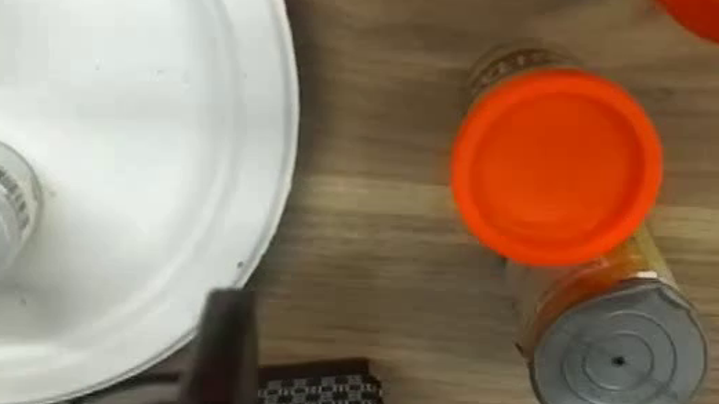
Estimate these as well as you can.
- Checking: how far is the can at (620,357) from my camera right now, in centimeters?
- 25.8 centimeters.
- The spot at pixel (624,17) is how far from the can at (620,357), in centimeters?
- 9.7 centimeters.
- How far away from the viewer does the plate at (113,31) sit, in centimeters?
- 28.9 centimeters.
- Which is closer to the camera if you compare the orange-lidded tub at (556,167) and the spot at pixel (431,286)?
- The orange-lidded tub at (556,167).
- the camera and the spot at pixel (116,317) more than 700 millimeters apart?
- No.
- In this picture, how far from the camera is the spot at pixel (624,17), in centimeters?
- 28.8 centimeters.
